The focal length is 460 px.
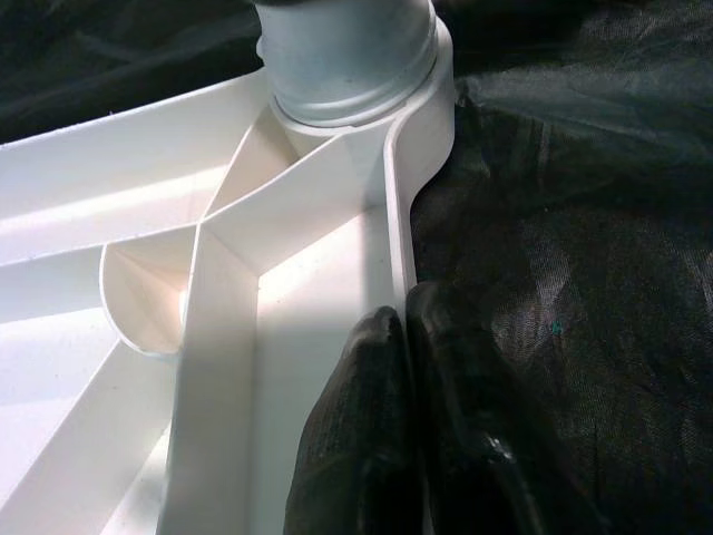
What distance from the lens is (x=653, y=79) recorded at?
0.494 ft

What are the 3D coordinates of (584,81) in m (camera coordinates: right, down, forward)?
(0.078, -0.065, 0.158)

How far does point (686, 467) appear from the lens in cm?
9.7

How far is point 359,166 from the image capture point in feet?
0.45

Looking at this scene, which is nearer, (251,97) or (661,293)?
(661,293)

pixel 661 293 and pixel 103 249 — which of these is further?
pixel 103 249

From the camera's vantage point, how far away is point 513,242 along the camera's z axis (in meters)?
0.14

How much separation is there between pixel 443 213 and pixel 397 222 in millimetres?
48

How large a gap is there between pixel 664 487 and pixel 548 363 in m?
0.03

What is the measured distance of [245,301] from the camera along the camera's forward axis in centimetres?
15.5

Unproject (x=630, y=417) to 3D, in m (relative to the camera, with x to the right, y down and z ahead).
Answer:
(0.062, 0.035, 0.105)

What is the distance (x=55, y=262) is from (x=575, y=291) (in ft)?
0.58

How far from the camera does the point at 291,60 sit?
12.5cm

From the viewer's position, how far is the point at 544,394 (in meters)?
0.11

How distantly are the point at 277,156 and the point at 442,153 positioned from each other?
0.208ft

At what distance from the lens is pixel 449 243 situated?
0.15 m

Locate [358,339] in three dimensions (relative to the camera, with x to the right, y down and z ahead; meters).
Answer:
(0.000, 0.012, 0.078)

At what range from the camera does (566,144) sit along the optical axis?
149 mm

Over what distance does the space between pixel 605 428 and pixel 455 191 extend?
8.4cm

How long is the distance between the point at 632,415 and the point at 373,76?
0.350 feet
